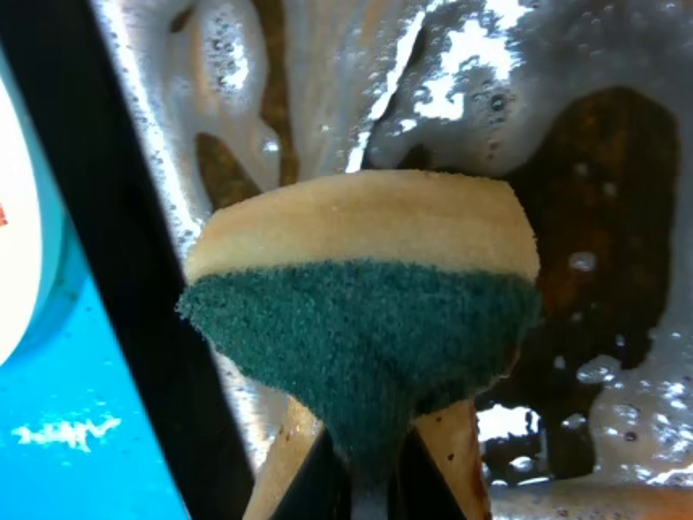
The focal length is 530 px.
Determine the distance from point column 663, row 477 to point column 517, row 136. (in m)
Just about 0.111 meters.
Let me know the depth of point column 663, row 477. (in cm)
15.2 centimeters from the camera.
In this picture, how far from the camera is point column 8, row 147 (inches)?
7.6 inches.
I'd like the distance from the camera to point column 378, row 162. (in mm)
About 148 millimeters from the camera.
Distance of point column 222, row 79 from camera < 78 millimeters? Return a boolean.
False
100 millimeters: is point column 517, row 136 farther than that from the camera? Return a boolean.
True
